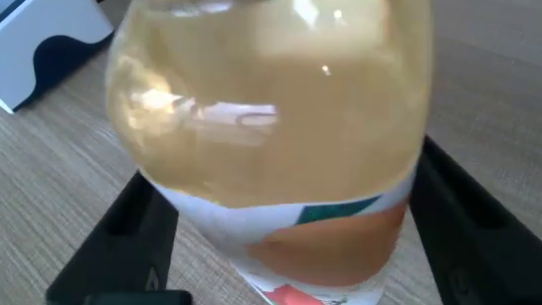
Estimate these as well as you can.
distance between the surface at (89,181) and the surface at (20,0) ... 5.2 inches
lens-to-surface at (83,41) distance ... 9.8 inches
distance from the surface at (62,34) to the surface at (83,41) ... 0.6 inches
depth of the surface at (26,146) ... 8.9 inches
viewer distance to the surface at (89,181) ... 8.2 inches
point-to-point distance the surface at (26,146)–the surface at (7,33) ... 3.0 inches
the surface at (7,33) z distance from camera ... 8.3 inches
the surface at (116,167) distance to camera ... 8.4 inches
